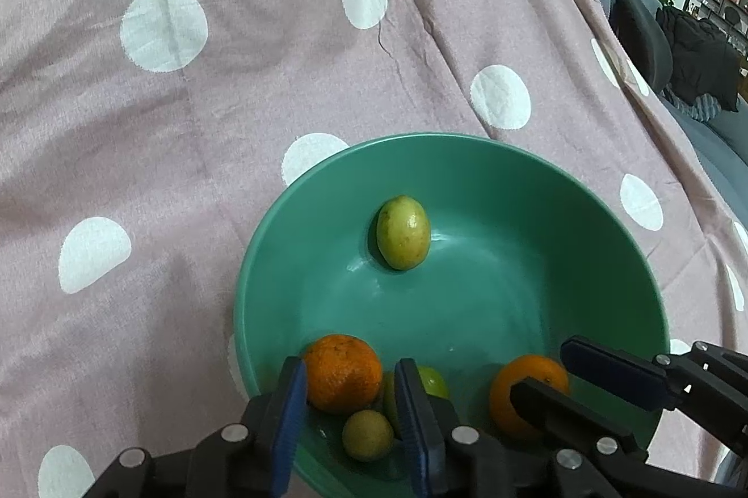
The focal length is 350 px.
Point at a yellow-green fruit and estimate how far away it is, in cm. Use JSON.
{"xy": [402, 226], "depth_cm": 20.2}
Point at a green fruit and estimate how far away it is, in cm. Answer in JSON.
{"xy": [433, 380], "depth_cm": 16.0}
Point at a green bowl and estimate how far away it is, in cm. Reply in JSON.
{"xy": [528, 265], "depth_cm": 21.9}
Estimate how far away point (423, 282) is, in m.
0.223
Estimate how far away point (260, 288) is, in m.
0.142
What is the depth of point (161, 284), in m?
0.195
